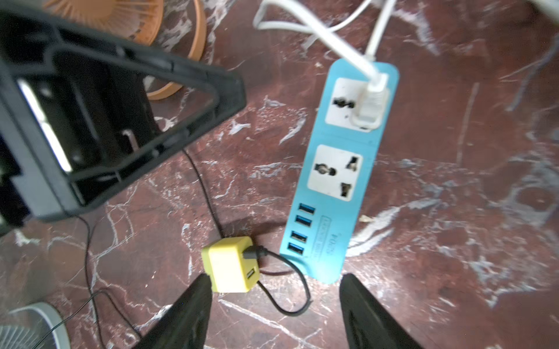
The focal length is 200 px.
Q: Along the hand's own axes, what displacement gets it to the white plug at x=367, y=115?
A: right: 63 millimetres, up: 60 millimetres, forward: 76 millimetres
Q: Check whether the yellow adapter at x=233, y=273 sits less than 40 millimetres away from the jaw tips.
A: no
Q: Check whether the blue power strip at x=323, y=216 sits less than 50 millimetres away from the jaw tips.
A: no
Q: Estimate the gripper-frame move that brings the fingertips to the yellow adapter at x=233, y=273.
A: left: 37 millimetres, down: 63 millimetres, forward: 54 millimetres
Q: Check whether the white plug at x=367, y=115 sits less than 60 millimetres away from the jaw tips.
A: no
